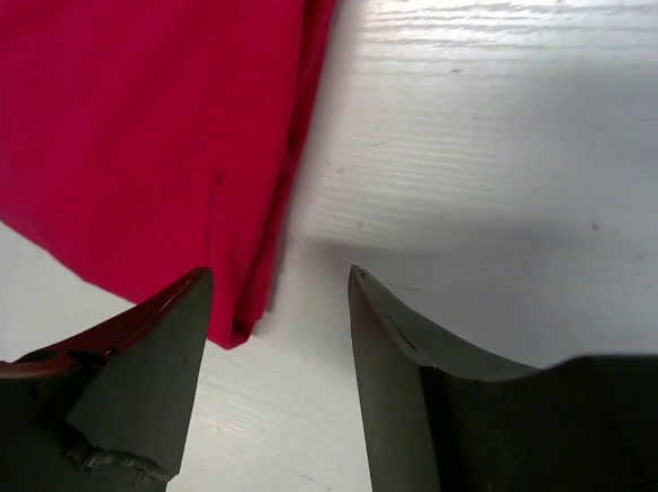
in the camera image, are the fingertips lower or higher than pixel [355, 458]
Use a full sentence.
In the camera image, the fingertips appear higher than pixel [355, 458].
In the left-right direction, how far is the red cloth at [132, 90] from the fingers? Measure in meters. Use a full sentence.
Measured left/right from the fingertips, the red cloth at [132, 90] sits 0.062 m to the left.
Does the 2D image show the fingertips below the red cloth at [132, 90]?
Yes.
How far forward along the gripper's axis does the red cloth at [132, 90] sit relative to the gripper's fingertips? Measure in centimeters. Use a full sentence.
Along where the gripper points, the separation between its tips and the red cloth at [132, 90] is 7.6 cm.
